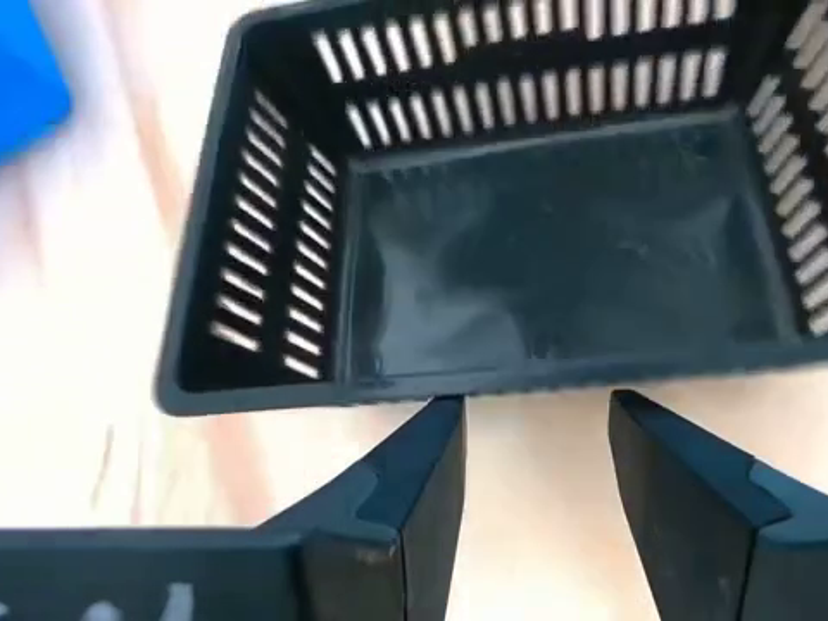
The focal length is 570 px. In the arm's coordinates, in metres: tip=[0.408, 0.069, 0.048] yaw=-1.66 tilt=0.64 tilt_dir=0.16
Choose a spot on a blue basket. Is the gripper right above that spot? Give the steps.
Blue basket: pixel (7, 102)
Going straight down, the gripper lands at: (566, 428)
Error right in the image ~ -0.192 m
Error up in the image ~ 0.112 m
Image right, in the arm's axes = (cos(yaw), sin(yaw)) = (cos(-1.66), sin(-1.66)) = (-0.089, -0.996)
Image up, in the arm's axes = (-sin(yaw), cos(yaw)) = (0.996, -0.089)
Move = error right * image right + error up * image up = -0.192 * (-0.089, -0.996) + 0.112 * (0.996, -0.089) = (0.129, 0.181) m
Target = tip + move = (0.408, 0.069) + (0.129, 0.181) = (0.537, 0.250) m
Length of the move = sqrt(0.129**2 + 0.181**2) = 0.222 m
Lined up (within 0.02 m)? 0.222 >= 0.02, so no
